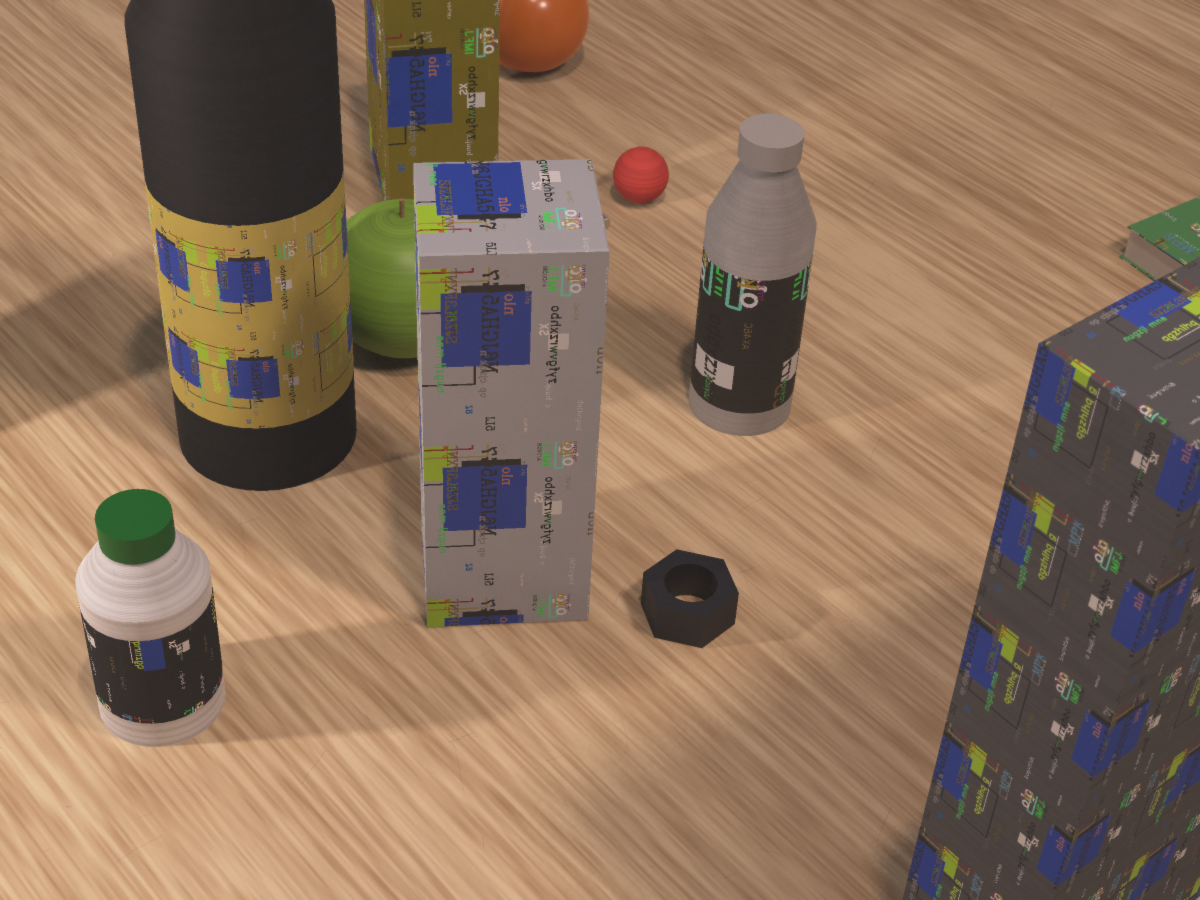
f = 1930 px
**Question:** Compare the depth of the bottle located at (754, 284) and the ball located at (640, 174). Which is farther?
**Answer:** The more distant is the ball.

**Question:** Tell me the distance from the viewpoint to the nut located at (691, 582).
**Answer:** Around 89.1 centimeters.

**Question:** Which one is more in the foreground, the spot at pixel (1155, 875) or the spot at pixel (305, 377)?
**Answer:** The spot at pixel (1155, 875), by the look of it.

**Question:** What's the 3D distance the bottle located at (754, 284) to the nut located at (691, 582)?
**Answer:** Roughly 14.6 centimeters.

**Question:** Looking at this photo, what's the depth of the spot at pixel (1160, 42)?
**Answer:** The depth is 131.2 centimeters.

**Question:** What depth would a depth sensor at the camera report for the spot at pixel (112, 257)?
**Answer:** I'd say 107.5 centimeters.

